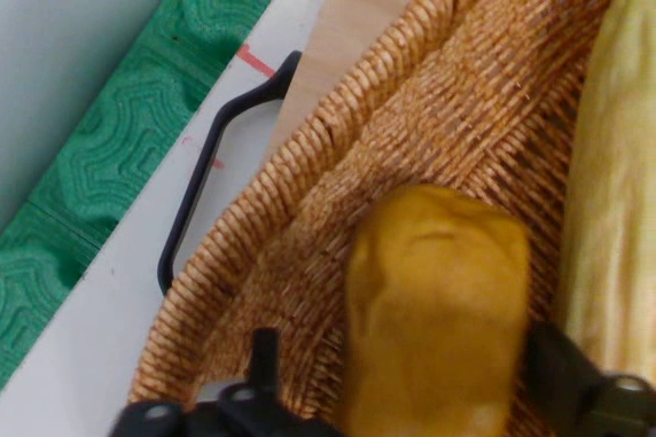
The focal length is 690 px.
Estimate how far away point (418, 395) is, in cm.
18.6
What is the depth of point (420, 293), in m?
0.187
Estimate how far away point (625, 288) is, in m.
0.188
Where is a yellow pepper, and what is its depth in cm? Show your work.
Pixel: (435, 327)
Edges: (346, 319), (526, 330)
Apparent size = sqrt((526 - 346)^2 + (330 - 319)^2) = 180 px
Actual size: about 4.8 cm
Depth = focal length * actual size / apparent size = 690 * 4.8 / 180 = 18.4 cm
